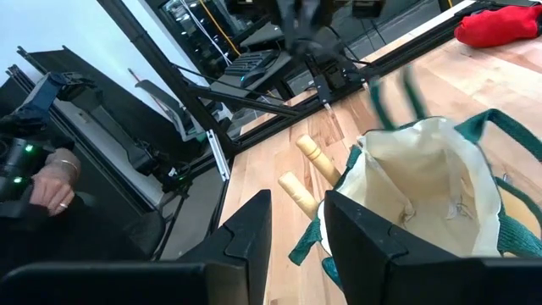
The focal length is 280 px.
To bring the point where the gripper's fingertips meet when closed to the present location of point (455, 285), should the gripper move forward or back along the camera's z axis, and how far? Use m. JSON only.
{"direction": "back", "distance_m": 0.069}

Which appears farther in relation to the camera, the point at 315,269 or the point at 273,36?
the point at 273,36

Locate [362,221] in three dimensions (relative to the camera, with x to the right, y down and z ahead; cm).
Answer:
(2.4, 1.9, 7.5)

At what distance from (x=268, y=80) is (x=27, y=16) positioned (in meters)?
2.816

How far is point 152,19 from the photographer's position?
3.416 m

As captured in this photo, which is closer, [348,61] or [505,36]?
[505,36]

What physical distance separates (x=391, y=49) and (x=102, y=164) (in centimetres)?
281.4

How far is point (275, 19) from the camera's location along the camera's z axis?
1.049 ft

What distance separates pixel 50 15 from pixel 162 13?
1193mm

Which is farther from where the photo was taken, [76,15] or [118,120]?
[76,15]

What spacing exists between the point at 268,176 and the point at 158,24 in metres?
3.604

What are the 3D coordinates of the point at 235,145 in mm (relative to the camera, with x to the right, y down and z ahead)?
(-118, -21, 821)

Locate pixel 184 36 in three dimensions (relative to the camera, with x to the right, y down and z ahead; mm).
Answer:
(-1175, -1497, 3522)

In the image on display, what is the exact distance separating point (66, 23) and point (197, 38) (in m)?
1.361

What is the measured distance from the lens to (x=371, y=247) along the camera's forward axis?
6.6 centimetres

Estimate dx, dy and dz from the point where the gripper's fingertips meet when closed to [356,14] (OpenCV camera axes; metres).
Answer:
(0.086, -0.180, 0.213)

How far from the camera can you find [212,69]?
11.854 ft

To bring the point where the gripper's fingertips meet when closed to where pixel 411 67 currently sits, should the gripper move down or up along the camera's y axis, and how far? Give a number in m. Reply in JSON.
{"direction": "up", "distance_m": 0.222}

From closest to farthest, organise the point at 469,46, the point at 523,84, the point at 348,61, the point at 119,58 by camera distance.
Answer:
the point at 523,84 → the point at 469,46 → the point at 348,61 → the point at 119,58

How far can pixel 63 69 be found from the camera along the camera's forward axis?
251.0 cm

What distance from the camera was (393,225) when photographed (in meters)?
0.073

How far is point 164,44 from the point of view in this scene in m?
3.433

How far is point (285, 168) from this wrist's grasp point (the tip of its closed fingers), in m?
0.517

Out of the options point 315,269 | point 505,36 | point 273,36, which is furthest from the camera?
point 273,36

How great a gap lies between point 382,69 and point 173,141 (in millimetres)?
2909

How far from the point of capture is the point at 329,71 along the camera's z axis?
0.709m

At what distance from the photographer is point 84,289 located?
0.035m
